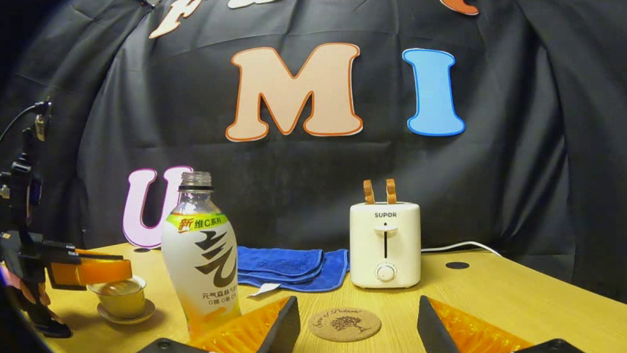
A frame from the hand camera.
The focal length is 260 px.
Q: For the coaster at x=345, y=324 and the spot at pixel x=293, y=310, whose distance to the camera is larger?
A: The coaster at x=345, y=324
Q: For the spot at pixel x=378, y=99 and the spot at pixel x=200, y=200, whose distance to the camera is larger?
A: The spot at pixel x=378, y=99
Q: For the spot at pixel x=356, y=309 and the spot at pixel x=157, y=195, whose distance to the camera is larger?
A: The spot at pixel x=157, y=195
